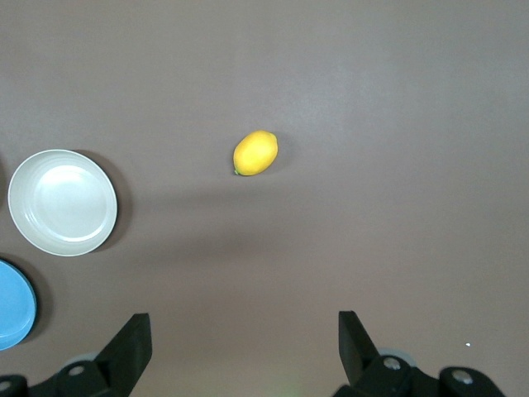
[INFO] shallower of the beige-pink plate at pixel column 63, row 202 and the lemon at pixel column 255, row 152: the lemon
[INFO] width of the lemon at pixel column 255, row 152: 0.074 metres
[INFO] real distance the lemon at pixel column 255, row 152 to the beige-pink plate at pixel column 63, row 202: 0.384 metres
